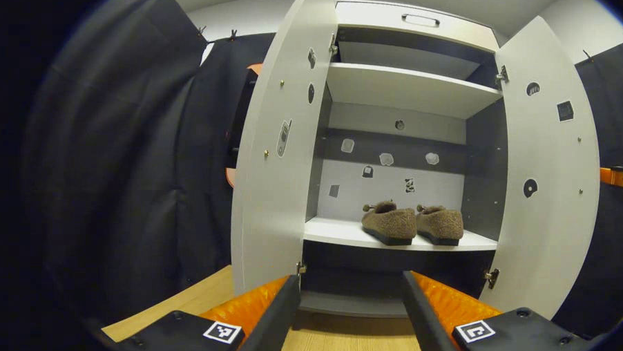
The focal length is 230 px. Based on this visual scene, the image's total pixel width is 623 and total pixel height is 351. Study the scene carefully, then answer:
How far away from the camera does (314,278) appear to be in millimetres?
586

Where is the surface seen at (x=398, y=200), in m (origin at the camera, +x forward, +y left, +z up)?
(0.710, -0.297, -0.097)

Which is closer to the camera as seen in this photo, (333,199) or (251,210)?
(251,210)

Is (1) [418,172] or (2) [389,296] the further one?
(1) [418,172]

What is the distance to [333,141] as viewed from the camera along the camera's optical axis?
75.4 cm

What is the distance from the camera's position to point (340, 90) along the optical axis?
0.66 m

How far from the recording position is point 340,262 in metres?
0.70

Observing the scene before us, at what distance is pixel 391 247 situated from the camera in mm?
433

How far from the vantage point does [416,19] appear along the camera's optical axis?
44.6cm

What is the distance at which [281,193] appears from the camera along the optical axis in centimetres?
31.6

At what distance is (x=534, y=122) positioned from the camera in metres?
0.27

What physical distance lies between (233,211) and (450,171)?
0.72 meters

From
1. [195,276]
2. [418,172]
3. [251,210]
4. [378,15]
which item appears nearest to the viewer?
[251,210]

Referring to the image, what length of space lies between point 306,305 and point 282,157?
15.54 inches

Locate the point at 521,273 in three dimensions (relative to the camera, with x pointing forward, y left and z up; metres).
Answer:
(0.243, -0.400, -0.227)

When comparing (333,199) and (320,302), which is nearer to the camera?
(320,302)

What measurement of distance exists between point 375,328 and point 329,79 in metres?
0.93

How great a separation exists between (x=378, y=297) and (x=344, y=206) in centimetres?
36.7

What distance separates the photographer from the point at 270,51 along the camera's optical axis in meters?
0.23

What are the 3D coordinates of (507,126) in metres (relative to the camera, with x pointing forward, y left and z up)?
(0.378, -0.481, 0.147)

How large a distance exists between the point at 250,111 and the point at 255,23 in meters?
1.29

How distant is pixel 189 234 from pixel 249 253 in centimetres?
81.9

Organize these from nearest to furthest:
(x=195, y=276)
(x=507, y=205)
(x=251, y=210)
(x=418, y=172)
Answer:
(x=251, y=210)
(x=507, y=205)
(x=418, y=172)
(x=195, y=276)
